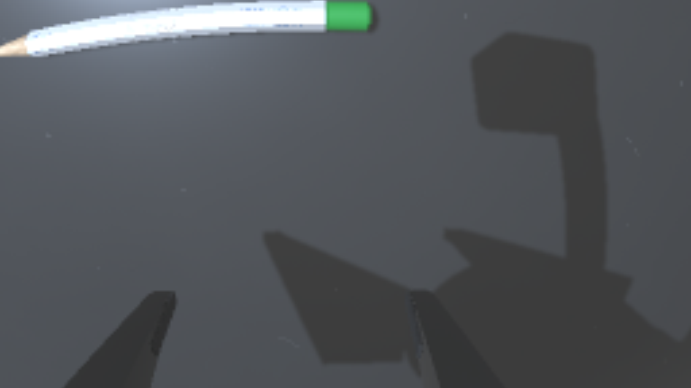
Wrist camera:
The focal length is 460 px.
Give the distance from the end effector fingertips to the pencil.
[a] 145 millimetres
[b] 84 millimetres
[c] 251 millimetres
[d] 434 millimetres
[b]
What distance is the spot at 638,313 from the robot's fingertips?
[a] 64 millimetres
[b] 205 millimetres
[c] 114 millimetres
[d] 367 millimetres
[b]
how far ahead along the gripper direction is the spot at 279,84
[a] 59 millimetres
[b] 89 millimetres
[a]
Along the gripper's pointing direction, how far is the fingertip plane from the spot at 276,303?
[a] 40 millimetres
[b] 130 millimetres
[c] 60 millimetres
[d] 88 millimetres
[c]
